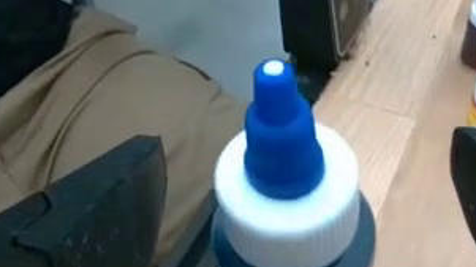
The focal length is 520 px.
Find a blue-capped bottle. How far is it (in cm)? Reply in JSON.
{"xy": [293, 220], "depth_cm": 8.9}
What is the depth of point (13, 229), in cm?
6.4
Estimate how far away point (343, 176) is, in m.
0.094
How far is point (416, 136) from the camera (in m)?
0.218
